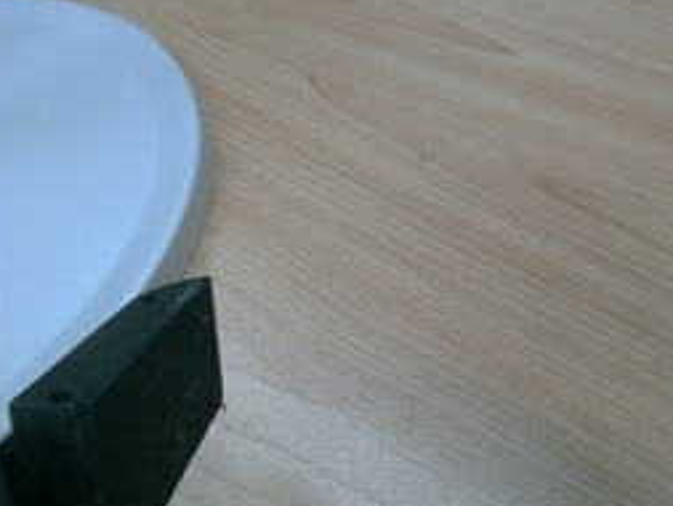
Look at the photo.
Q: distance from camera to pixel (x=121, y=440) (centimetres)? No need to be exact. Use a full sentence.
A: From where the picture was taken, pixel (x=121, y=440) is about 7 centimetres away.
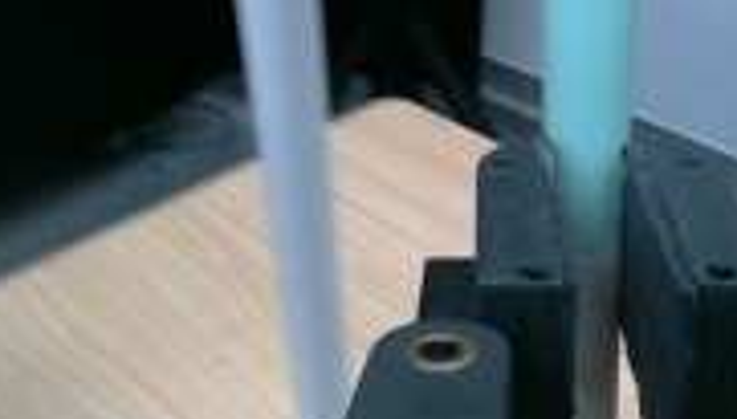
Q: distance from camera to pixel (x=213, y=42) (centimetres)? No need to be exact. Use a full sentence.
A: From where the picture was taken, pixel (x=213, y=42) is about 181 centimetres away.
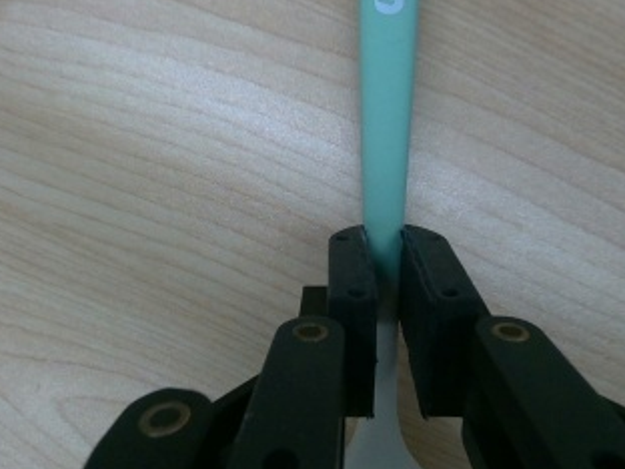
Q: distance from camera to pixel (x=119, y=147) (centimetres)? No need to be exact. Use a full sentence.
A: From where the picture was taken, pixel (x=119, y=147) is about 13 centimetres away.
